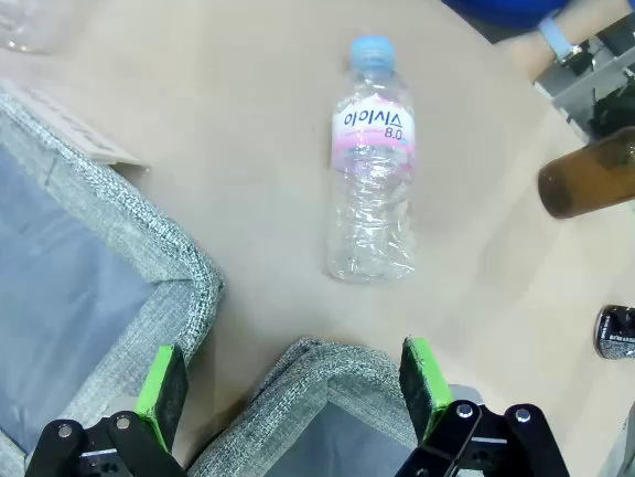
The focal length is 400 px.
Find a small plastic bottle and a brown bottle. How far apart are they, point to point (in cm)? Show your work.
Small plastic bottle: pixel (372, 243), depth ≈ 22.9 cm
Brown bottle: pixel (592, 178), depth ≈ 24.8 cm
Difference across the image ≈ 20.2 cm
Depth difference = 24.8 − 22.9 = 1.9 cm
Straight-line distance = √(difference across the image² + depth difference²) = √(20.2² + 1.9²) = 20.3 cm
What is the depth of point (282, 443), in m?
0.24
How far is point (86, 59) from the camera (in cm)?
26.4
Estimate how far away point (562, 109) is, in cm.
32.8
